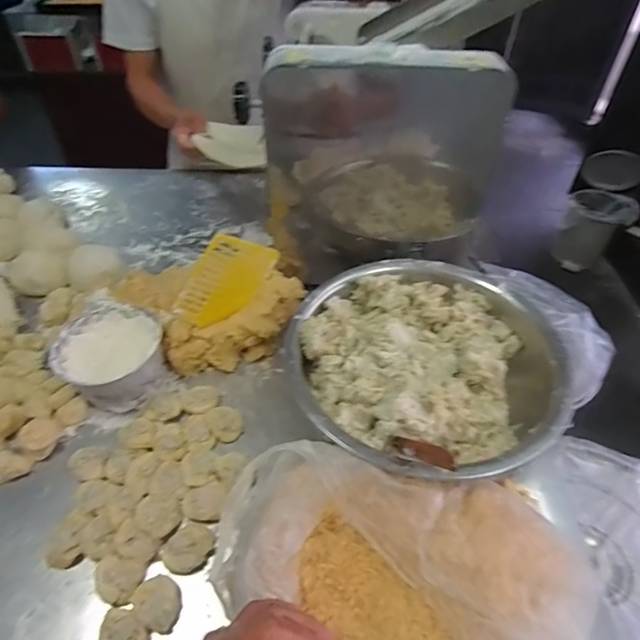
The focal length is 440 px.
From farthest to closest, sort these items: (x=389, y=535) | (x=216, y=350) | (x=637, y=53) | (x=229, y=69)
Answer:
(x=637, y=53)
(x=229, y=69)
(x=216, y=350)
(x=389, y=535)

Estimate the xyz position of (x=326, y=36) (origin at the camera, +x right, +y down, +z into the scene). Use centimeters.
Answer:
(1.2, -54.9, 85.8)

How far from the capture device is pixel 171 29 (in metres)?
0.971

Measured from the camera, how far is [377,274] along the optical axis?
74.6 centimetres

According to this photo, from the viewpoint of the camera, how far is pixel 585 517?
904mm

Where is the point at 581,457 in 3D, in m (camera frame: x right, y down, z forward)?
(0.578, 0.304, 0.980)

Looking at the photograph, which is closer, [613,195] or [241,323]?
[241,323]

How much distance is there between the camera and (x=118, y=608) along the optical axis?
1.646ft

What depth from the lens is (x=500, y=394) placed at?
2.027 feet

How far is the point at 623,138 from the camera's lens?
2.043 metres

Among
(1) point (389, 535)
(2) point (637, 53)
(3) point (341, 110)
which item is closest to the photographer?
(1) point (389, 535)

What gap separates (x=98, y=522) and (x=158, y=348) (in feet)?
0.848

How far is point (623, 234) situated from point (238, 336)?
2162 millimetres

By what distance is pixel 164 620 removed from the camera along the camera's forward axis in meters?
0.504

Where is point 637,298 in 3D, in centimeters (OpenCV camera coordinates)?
(148.9, -10.2, 207.7)

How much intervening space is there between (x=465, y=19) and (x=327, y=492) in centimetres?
67.9

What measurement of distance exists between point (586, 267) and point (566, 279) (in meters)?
0.111

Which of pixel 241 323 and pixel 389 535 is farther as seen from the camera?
pixel 241 323

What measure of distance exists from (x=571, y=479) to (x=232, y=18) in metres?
1.250

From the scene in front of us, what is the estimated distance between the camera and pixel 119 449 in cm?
62.7

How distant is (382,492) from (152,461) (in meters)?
0.320

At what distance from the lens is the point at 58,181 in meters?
1.222

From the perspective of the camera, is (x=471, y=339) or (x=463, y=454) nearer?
(x=463, y=454)
